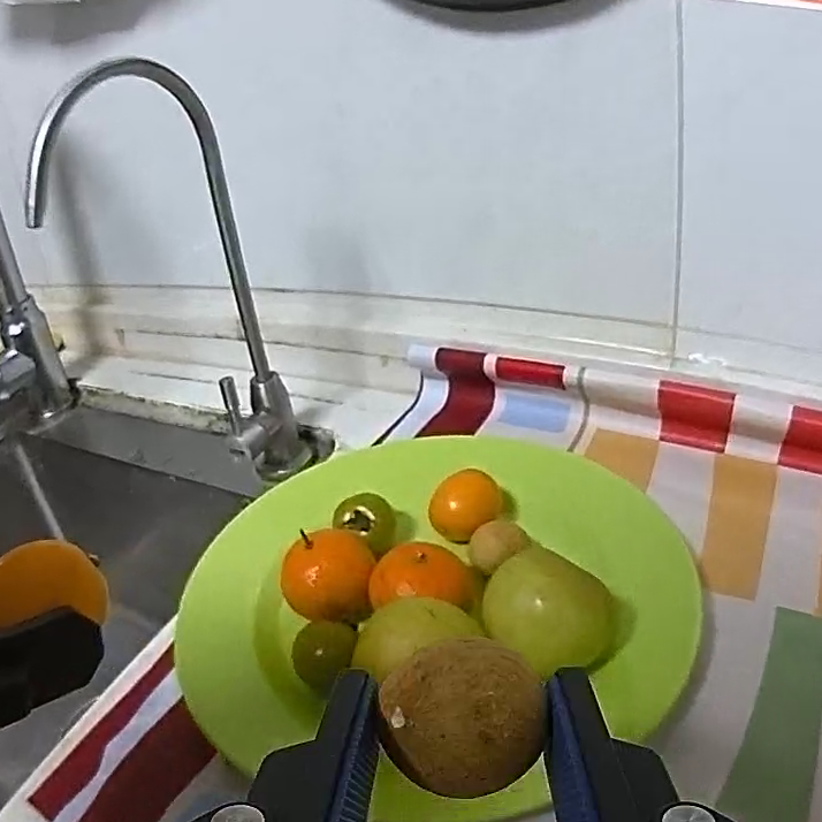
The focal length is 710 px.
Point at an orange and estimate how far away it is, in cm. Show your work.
Position in the image: (325, 570)
Edges: (282, 568), (368, 580)
Size in the image = √((368 − 282)² + (580 − 568)²) = 87 px
Real size ≈ 3.7 cm
Depth = focal length × real size / size in the image = 710 × 3.7 / 87 = 30.2 cm
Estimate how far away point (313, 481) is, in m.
0.358
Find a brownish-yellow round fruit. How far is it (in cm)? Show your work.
Position in the image: (459, 710)
Edges: (381, 725), (543, 710)
Size in the image = √((543 − 381)² + (725 − 710)²) = 163 px
Real size ≈ 2.6 cm
Depth = focal length × real size / size in the image = 710 × 2.6 / 163 = 11.3 cm
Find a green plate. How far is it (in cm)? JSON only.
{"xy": [235, 628], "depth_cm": 28.7}
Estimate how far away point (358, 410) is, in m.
0.456
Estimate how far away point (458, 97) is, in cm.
34.4
